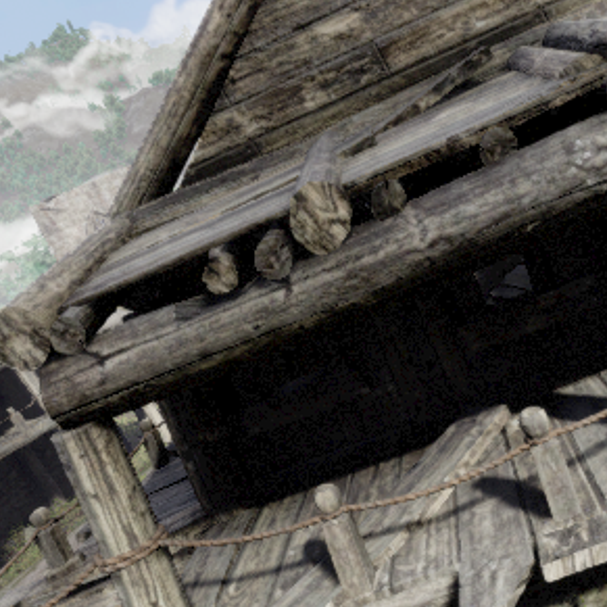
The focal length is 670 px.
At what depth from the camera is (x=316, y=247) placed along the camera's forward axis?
446cm

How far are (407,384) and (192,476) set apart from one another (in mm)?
2349

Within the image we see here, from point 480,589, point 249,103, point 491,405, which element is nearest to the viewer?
point 480,589

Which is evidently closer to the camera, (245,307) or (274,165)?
(245,307)

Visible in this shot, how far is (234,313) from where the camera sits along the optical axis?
4.57 metres

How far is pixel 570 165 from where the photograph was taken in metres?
3.93

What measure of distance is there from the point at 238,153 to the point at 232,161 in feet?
0.34

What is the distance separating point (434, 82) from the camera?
5.90 m

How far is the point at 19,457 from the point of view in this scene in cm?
2209

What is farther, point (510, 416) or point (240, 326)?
point (510, 416)

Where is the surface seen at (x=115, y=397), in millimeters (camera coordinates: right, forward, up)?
(-1241, 4821, -669)

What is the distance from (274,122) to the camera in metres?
6.89

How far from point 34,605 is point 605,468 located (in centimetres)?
610

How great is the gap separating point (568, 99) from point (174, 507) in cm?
641

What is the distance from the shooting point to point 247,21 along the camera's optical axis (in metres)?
6.73

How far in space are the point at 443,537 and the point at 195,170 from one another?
174 inches

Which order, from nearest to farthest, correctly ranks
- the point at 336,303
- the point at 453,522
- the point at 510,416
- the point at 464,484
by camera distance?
1. the point at 336,303
2. the point at 453,522
3. the point at 464,484
4. the point at 510,416

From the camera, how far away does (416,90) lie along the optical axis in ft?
20.4

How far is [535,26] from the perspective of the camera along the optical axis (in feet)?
20.4

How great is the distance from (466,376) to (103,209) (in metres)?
33.3

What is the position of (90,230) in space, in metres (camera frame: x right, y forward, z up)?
(-10.53, 37.46, 3.50)

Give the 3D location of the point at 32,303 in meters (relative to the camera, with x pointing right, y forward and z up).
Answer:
(-1.78, 4.95, -0.04)
